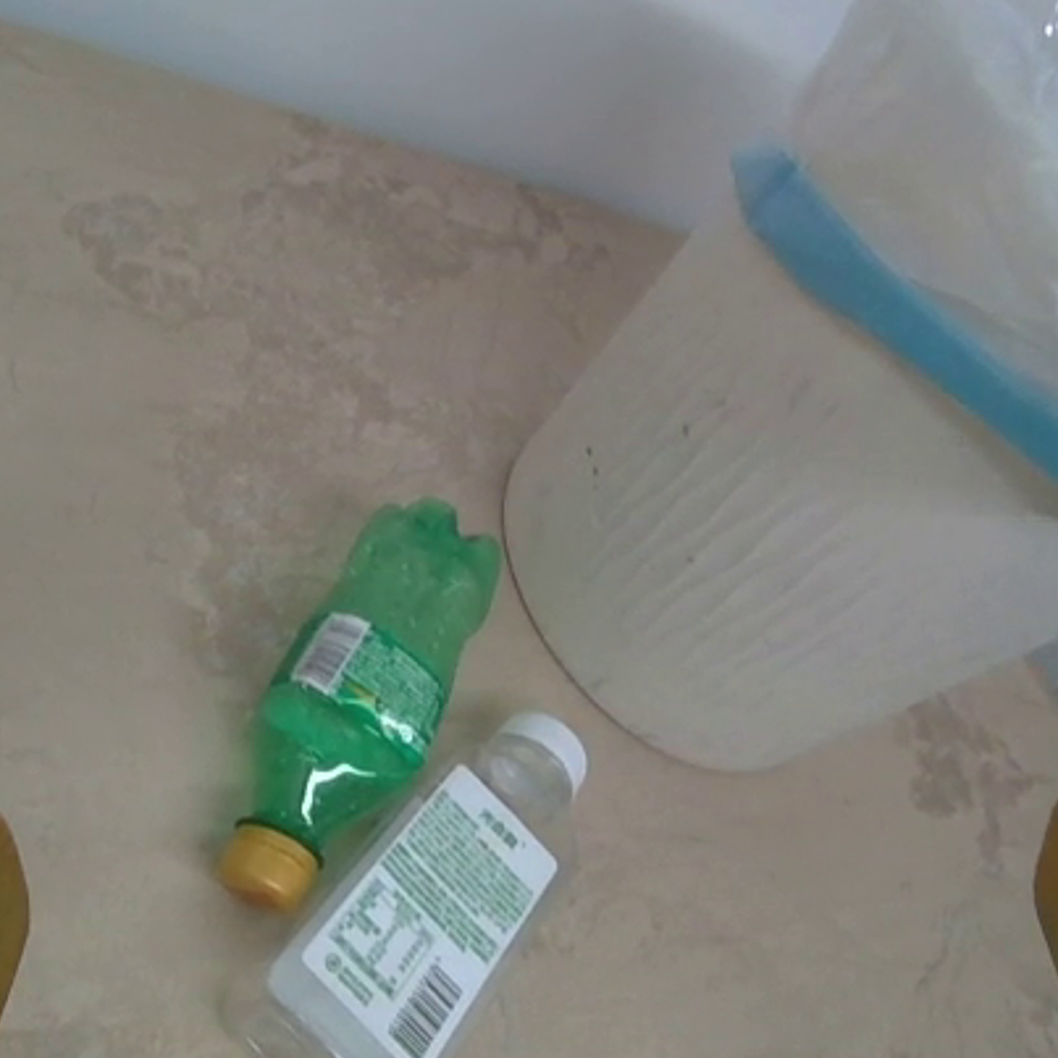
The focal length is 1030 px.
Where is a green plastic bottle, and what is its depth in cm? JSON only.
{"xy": [355, 699], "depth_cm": 35.3}
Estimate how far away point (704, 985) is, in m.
0.43
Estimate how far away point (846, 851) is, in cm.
52.0
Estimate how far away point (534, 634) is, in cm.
49.1
